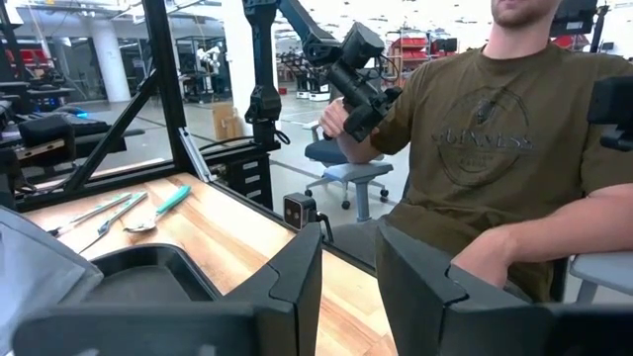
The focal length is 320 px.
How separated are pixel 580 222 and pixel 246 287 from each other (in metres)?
0.459

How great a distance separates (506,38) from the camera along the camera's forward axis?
0.494m

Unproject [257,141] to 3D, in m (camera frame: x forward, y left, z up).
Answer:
(0.884, 0.170, 0.106)

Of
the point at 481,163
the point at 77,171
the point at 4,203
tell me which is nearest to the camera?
the point at 4,203

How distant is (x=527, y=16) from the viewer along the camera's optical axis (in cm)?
46.0

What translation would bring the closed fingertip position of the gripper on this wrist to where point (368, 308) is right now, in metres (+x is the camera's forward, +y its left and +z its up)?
(0.204, -0.038, -0.106)

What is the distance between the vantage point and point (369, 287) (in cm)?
34.1

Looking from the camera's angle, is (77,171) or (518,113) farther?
(77,171)

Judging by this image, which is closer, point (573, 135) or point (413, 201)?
point (573, 135)

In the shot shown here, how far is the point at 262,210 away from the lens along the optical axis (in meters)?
0.534

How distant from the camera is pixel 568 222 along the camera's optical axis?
15.22 inches

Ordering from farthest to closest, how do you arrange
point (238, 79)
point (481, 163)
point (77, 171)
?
point (238, 79)
point (77, 171)
point (481, 163)

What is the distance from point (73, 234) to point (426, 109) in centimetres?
62.2

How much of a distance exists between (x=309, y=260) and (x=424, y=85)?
23.58 inches

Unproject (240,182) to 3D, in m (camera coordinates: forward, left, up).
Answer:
(0.832, 0.203, -0.006)

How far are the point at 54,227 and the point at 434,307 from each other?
2.068ft

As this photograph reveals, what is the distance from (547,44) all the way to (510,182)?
21.8 cm

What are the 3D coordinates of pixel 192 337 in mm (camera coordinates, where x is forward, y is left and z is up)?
(36, 14, -18)

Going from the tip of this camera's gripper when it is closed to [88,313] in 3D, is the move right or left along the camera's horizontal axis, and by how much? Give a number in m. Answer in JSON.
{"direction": "left", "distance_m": 0.036}

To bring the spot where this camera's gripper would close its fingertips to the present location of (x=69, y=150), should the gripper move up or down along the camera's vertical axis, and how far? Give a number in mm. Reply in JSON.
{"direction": "up", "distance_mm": 54}

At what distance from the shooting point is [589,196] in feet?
1.407

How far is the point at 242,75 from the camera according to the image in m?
3.802

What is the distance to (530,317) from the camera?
37mm

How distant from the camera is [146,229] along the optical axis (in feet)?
1.598

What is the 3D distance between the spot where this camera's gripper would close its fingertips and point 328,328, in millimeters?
217

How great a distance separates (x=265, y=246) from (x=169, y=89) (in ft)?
1.503

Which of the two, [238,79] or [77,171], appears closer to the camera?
[77,171]
